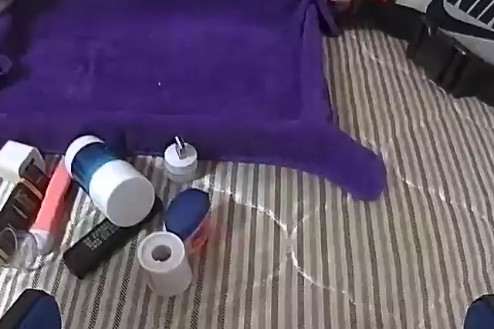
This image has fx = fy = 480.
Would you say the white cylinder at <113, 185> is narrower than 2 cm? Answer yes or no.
no

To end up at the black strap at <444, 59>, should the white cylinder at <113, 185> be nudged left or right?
right

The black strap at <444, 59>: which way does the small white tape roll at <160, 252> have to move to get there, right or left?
right

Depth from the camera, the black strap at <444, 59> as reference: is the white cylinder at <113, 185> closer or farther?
closer

